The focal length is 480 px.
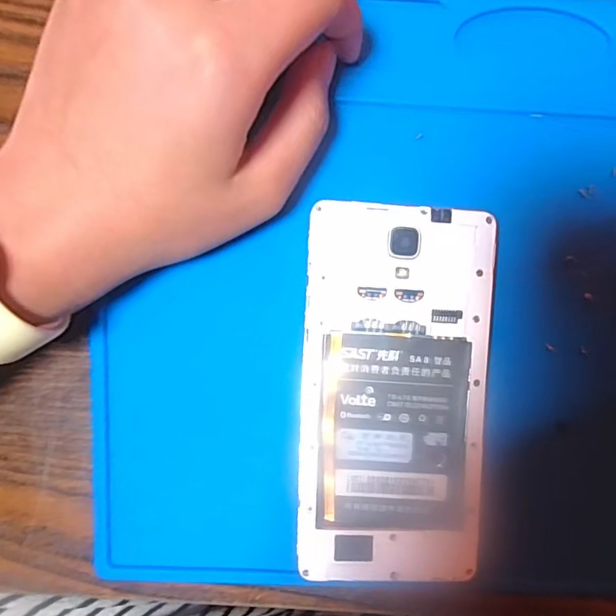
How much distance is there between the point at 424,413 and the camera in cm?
17.8

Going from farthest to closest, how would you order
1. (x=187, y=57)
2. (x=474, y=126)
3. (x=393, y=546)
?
(x=474, y=126), (x=393, y=546), (x=187, y=57)

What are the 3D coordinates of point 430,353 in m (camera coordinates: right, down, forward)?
(0.048, 0.018, 0.180)

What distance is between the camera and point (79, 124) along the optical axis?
0.531 ft

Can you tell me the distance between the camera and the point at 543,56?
188mm

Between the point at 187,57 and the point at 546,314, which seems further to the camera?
the point at 546,314

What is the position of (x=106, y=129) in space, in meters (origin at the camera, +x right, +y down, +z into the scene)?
(-0.053, -0.047, 0.159)

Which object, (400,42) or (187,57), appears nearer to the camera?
(187,57)

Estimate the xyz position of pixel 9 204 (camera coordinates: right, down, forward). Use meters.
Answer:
(-0.086, -0.028, 0.171)

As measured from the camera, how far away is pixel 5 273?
0.167m

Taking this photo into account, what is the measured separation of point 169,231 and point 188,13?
59 millimetres

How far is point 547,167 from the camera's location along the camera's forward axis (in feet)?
0.604

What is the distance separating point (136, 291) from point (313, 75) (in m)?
0.100

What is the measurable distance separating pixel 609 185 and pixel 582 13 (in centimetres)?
6.3

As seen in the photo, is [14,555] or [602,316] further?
[14,555]

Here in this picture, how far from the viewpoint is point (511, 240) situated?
18.4 cm

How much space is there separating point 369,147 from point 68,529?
0.627 ft

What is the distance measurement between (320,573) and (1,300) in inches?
5.34

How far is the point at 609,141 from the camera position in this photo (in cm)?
18.1

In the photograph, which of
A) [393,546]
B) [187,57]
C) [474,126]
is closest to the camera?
[187,57]

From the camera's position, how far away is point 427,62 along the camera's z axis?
194 millimetres

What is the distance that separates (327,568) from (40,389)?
0.132 metres

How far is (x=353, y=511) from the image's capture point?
0.179 meters
